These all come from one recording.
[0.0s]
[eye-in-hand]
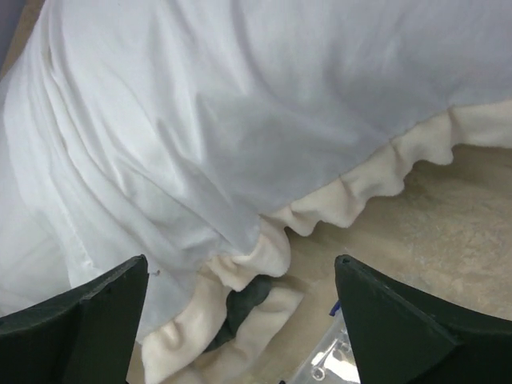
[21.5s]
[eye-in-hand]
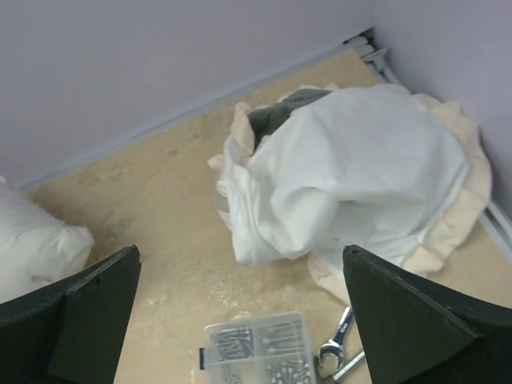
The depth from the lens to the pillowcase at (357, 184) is forty-one centimetres.
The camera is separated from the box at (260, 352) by forty-three centimetres.
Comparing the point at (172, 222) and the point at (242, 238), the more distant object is the point at (172, 222).
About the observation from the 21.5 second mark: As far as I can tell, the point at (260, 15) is sixty-two centimetres from the camera.
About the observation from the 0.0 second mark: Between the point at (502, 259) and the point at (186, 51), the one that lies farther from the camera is the point at (502, 259).
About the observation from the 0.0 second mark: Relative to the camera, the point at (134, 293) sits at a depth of twelve centimetres.
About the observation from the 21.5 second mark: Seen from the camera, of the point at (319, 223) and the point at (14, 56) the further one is the point at (14, 56).
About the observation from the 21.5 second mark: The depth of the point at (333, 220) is forty-two centimetres.
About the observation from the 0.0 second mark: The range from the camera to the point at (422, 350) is seven centimetres.
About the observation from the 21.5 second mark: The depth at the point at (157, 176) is sixty-six centimetres.
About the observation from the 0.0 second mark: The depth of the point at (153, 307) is twenty-five centimetres.
